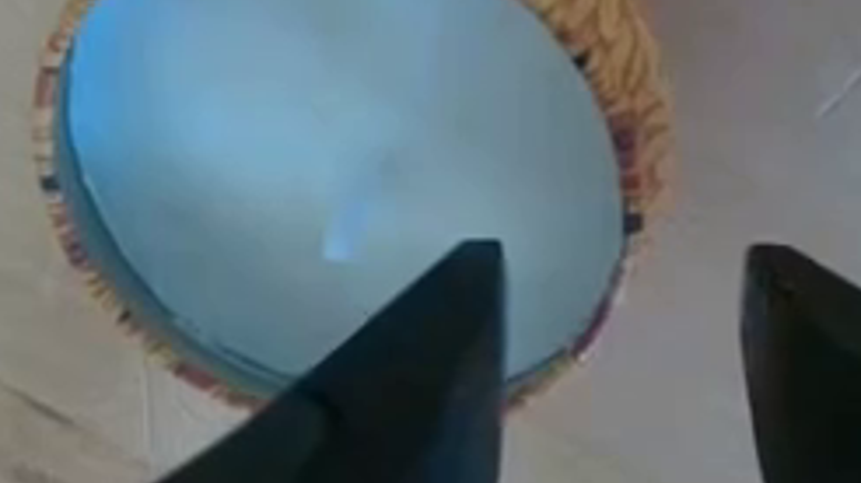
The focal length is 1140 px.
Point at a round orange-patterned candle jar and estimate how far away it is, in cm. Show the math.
Position in the image: (351, 89)
Opposite edges: (36, 117), (666, 108)
Size in pixels = √((666 − 36)² + (117 − 108)²) = 630 px
True size ≈ 5.8 cm
Distance = focal length × true size / size in pixels = 1140 × 5.8 / 630 = 10.5 cm
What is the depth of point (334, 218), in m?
0.110
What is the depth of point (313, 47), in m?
0.102
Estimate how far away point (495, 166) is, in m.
0.105
